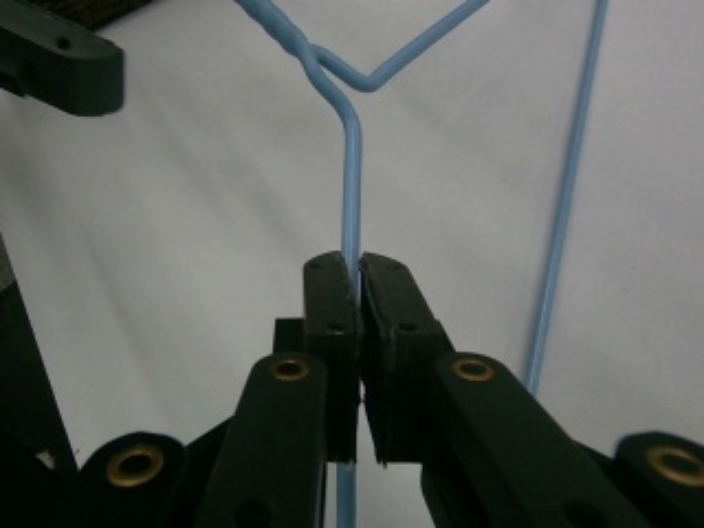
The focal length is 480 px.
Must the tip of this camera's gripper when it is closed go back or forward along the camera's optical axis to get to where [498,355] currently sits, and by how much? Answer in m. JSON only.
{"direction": "forward", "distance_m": 0.053}

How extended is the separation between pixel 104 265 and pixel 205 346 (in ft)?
0.211

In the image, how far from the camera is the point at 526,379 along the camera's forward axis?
16.2 centimetres

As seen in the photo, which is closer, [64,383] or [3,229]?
[64,383]

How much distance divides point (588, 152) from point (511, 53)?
63 mm

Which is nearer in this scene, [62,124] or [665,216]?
[665,216]

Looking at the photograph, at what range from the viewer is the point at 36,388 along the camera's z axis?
0.940 ft

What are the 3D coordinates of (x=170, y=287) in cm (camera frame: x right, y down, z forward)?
(-7.5, 0.9, 19.1)

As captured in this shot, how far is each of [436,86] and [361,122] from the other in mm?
38

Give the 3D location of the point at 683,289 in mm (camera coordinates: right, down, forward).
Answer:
(110, 8, 170)

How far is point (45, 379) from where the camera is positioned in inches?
11.36

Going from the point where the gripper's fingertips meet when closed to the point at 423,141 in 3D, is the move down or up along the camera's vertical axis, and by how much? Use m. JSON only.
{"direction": "up", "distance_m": 0.059}

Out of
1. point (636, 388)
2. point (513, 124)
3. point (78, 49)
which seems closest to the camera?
point (78, 49)

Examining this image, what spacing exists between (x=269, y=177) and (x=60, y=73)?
11.9cm

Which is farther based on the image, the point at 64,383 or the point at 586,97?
the point at 586,97

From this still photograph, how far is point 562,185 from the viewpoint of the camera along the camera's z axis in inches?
7.57

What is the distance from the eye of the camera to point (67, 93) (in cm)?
9.7

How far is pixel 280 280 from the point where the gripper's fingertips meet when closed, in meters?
0.079

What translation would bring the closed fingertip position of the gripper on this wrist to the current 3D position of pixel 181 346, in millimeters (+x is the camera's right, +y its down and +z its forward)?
(-64, 25, 66)

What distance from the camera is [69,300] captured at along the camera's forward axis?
193 millimetres

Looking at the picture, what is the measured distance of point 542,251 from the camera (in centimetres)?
18.1

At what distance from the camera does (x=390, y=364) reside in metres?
0.075

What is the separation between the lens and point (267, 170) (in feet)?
0.697

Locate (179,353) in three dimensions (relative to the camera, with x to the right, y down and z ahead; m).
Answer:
(-0.066, 0.034, 0.178)

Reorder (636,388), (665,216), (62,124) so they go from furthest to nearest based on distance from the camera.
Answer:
(62,124) > (665,216) > (636,388)

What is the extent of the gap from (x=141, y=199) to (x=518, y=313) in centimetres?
16.7

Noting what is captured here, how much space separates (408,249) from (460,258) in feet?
0.065
